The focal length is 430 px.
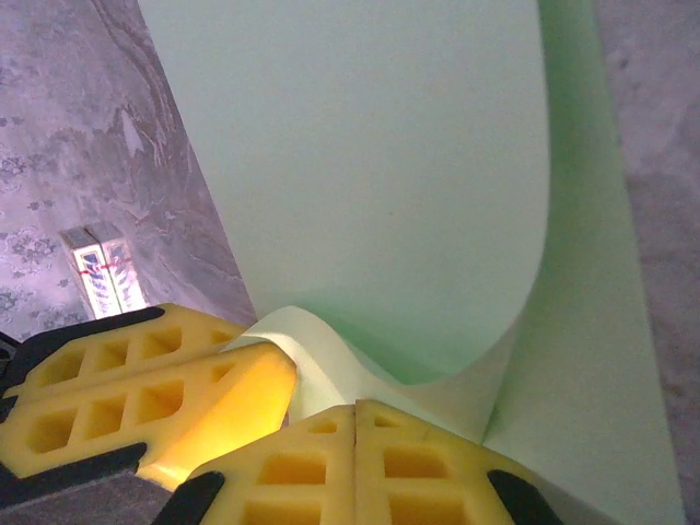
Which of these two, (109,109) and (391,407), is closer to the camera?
(391,407)

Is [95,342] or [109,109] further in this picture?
[109,109]

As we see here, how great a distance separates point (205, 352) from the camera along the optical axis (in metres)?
0.106

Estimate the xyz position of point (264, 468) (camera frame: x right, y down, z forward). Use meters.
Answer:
(-0.014, 0.033, 0.068)

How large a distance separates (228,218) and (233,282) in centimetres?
2.3

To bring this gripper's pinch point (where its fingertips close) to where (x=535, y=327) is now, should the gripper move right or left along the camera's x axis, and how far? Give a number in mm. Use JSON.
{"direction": "right", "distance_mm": 23}

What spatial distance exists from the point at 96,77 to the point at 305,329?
0.516 feet

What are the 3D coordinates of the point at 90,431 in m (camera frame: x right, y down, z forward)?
(-0.057, 0.037, 0.092)

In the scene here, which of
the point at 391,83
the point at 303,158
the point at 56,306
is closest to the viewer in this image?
the point at 391,83

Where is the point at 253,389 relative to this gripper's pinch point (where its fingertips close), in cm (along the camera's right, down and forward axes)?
(-2.4, -0.6, 0.7)

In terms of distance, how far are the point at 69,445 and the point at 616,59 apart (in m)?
0.113

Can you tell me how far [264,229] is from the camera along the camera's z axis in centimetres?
10.4

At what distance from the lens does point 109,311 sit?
0.322 m

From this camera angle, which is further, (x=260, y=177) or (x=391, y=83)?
(x=260, y=177)

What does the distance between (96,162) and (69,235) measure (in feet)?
0.440

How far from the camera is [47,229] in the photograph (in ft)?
1.990

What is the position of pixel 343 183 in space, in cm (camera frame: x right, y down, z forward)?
(-0.1, -1.4, 7.5)

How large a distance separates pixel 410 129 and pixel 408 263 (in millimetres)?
21

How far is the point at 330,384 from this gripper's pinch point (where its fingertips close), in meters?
0.010

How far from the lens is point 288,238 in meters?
0.096

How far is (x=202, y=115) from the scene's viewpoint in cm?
11.1

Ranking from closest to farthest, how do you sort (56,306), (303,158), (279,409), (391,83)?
(391,83), (303,158), (279,409), (56,306)

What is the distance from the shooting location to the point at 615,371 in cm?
4.9

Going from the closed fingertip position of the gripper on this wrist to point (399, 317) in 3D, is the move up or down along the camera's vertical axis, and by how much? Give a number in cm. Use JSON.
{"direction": "up", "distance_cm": 2.6}

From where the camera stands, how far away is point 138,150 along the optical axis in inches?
6.51

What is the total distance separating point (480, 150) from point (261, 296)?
8.1cm

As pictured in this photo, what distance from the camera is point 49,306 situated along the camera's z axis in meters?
0.613
